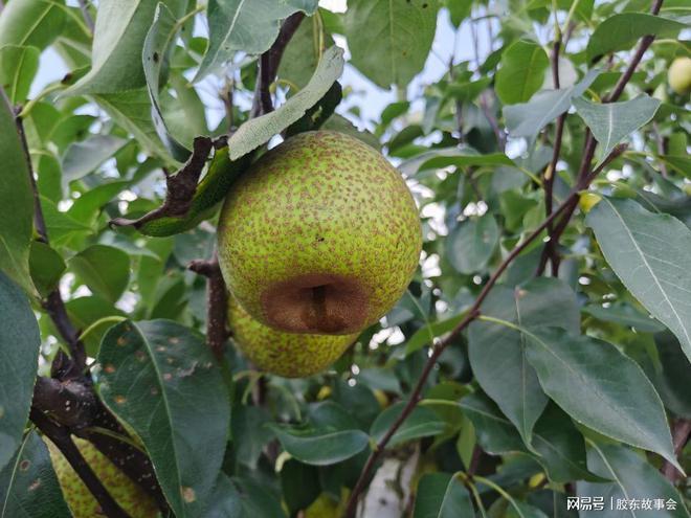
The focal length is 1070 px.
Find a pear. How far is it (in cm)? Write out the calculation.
Pixel: (318, 235)
Edges: (255, 317), (383, 158)
Span in the image = √((383 − 255)² + (317 − 158)²) = 204 px
Real span ≈ 7.9 cm
Depth = focal length × real span / span in the image = 1070 × 7.9 / 204 = 41.4 cm
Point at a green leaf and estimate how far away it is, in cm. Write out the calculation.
Pixel: (512, 346)
Edges: (502, 409), (535, 279)
Span in the image = √((535 − 502)² + (409 − 279)²) = 134 px
Real span ≈ 6.4 cm
Depth = focal length × real span / span in the image = 1070 × 6.4 / 134 = 51.1 cm
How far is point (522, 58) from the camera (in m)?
0.59
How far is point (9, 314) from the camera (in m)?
0.37
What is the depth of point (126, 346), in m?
0.46
